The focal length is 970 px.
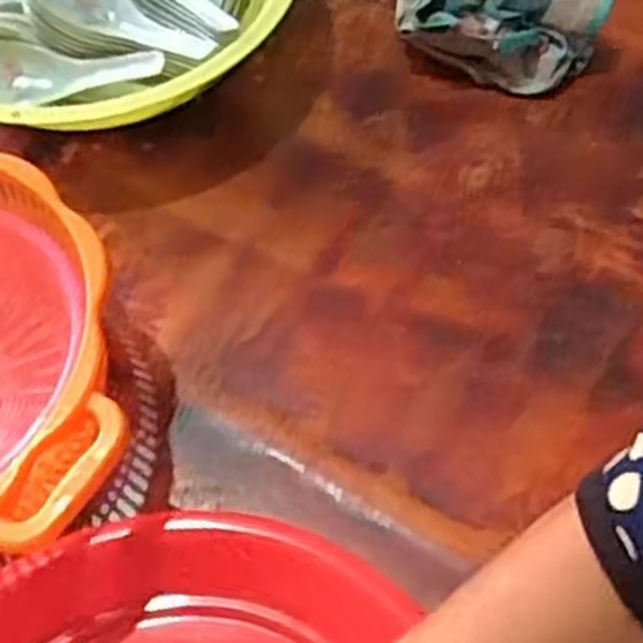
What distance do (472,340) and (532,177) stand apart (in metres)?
0.114

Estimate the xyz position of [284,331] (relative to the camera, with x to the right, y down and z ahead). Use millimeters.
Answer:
(-19, 5, 506)

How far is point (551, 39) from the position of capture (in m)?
0.569

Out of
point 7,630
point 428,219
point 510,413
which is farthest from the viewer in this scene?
point 428,219

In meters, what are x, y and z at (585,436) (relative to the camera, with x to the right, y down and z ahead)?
(0.129, 0.056, 0.466)

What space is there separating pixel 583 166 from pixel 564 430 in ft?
0.544

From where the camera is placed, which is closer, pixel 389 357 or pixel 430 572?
pixel 430 572

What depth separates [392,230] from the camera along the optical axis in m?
0.538

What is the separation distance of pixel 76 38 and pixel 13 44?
0.038m

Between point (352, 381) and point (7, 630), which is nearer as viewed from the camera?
point (7, 630)

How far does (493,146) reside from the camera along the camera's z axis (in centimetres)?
55.7

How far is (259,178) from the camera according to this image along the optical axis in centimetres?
55.7

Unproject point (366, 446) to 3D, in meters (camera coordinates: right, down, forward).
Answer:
(0.022, 0.060, 0.472)

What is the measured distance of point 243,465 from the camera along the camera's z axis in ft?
1.575

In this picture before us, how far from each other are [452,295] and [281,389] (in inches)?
4.00

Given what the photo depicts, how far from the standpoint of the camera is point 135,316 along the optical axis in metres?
0.522

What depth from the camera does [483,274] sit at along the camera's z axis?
508 mm

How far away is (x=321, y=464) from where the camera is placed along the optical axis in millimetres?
474

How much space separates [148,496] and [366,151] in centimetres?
23.2

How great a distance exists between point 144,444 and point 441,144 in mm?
240

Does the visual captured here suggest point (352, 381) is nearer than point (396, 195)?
Yes

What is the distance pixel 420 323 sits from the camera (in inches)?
19.63

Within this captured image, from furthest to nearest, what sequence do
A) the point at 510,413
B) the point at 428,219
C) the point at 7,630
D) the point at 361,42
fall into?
the point at 361,42 → the point at 428,219 → the point at 510,413 → the point at 7,630
